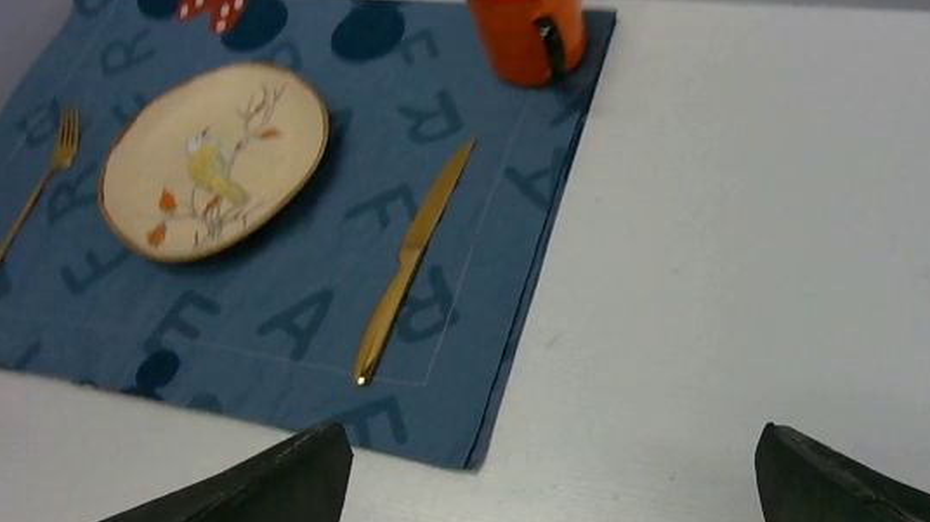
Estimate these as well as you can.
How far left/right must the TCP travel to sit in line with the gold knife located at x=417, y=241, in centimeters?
I'd say 9.8 cm to the left.
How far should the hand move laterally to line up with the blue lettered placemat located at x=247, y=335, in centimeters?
Maybe 22.0 cm to the left.
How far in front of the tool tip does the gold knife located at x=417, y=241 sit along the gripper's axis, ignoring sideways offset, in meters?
0.305 m forward.
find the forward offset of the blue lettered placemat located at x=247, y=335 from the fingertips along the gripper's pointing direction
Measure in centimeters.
24.5 cm ahead.
